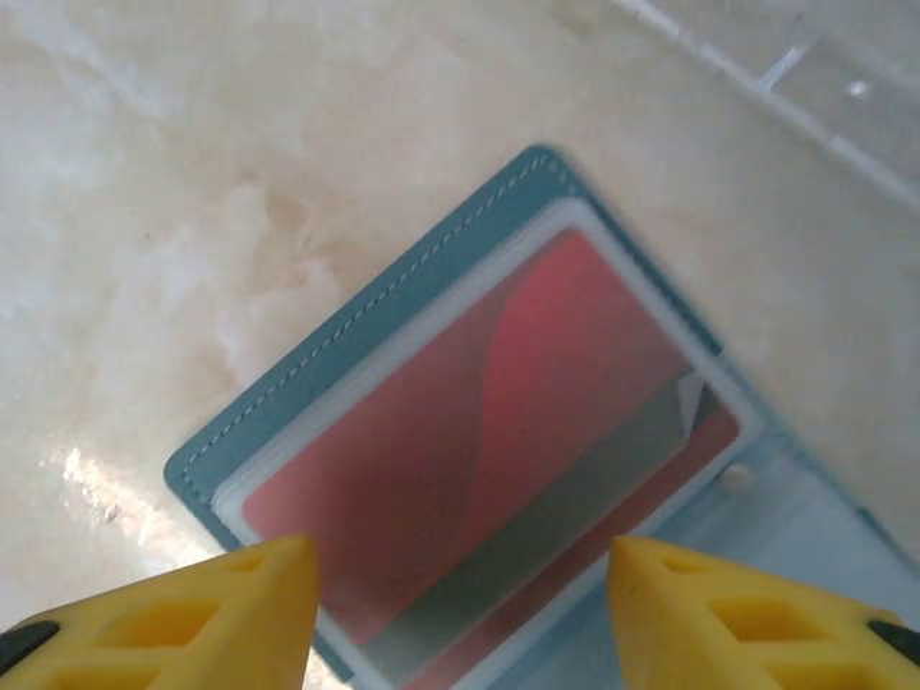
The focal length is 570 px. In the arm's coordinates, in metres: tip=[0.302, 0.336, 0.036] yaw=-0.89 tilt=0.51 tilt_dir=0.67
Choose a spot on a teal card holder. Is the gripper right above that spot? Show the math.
Teal card holder: pixel (360, 338)
Going straight down, the gripper lands at: (462, 538)
Offset right in the image ≈ -0.021 m
Offset up in the image ≈ 0.040 m
Image right, in the arm's axes = (cos(yaw), sin(yaw)) = (cos(-0.89), sin(-0.89)) = (0.629, -0.777)
Image up, in the arm's axes = (-sin(yaw), cos(yaw)) = (0.777, 0.629)
Move = offset right * image right + offset up * image up = -0.021 * (0.629, -0.777) + 0.040 * (0.777, 0.629) = (0.018, 0.041) m
New position = tip + move = (0.302, 0.336) + (0.018, 0.041) = (0.320, 0.377) m
Distance to move = sqrt(0.018^2 + 0.041^2) = 0.045 m
Lined up (within 0.02 m)? 0.045 >= 0.02, so no
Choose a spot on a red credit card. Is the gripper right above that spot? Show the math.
Red credit card: pixel (505, 431)
Going straight down, the gripper lands at: (462, 538)
Offset right in the image ≈ 0.008 m
Offset up in the image ≈ 0.022 m
Image right, in the arm's axes = (cos(yaw), sin(yaw)) = (cos(-0.89), sin(-0.89)) = (0.629, -0.777)
Image up, in the arm's axes = (-sin(yaw), cos(yaw)) = (0.777, 0.629)
Move = offset right * image right + offset up * image up = 0.008 * (0.629, -0.777) + 0.022 * (0.777, 0.629) = (0.022, 0.008) m
New position = tip + move = (0.302, 0.336) + (0.022, 0.008) = (0.324, 0.344) m
Distance to move = sqrt(0.022^2 + 0.008^2) = 0.023 m
Lined up (within 0.02 m)? 0.023 >= 0.02, so no
